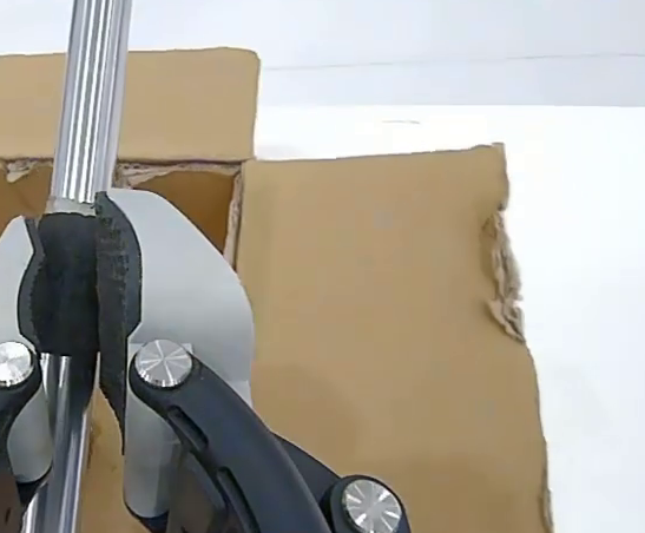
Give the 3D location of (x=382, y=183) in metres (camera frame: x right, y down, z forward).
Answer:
(0.028, -0.043, 0.320)

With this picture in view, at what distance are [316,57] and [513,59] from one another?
0.431 metres

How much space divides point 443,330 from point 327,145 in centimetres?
25.8

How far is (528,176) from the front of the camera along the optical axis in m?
0.499

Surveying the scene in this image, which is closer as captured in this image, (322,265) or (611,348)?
(322,265)

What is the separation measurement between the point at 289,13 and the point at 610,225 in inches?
45.40

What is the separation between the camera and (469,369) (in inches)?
11.02

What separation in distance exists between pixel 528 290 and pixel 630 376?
8.0 cm

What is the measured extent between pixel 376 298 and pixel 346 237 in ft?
0.117

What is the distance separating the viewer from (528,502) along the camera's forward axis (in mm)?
258

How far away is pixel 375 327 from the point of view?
0.288 meters

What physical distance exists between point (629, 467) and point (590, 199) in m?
0.189

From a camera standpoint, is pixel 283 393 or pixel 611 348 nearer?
pixel 283 393

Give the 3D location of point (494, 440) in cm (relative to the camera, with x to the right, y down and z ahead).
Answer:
(6.7, 7.2, 26.8)

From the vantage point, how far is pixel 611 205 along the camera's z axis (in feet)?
1.614

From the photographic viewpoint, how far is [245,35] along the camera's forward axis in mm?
1389

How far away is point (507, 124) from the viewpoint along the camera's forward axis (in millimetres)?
517

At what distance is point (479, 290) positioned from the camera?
29.5 centimetres

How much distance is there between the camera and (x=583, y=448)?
422 mm

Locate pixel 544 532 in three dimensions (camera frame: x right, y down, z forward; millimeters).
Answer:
(81, 101, 253)
